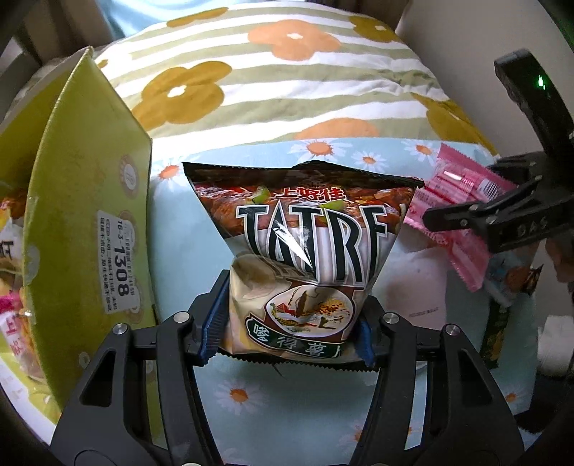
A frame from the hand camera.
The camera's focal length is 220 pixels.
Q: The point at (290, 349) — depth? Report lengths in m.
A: 0.08
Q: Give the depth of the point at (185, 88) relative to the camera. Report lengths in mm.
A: 406
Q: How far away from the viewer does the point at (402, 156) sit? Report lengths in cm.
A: 19
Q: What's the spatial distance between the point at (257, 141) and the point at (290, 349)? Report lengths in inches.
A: 15
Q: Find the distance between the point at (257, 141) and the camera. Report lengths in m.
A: 0.38
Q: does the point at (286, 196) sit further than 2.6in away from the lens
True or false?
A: True
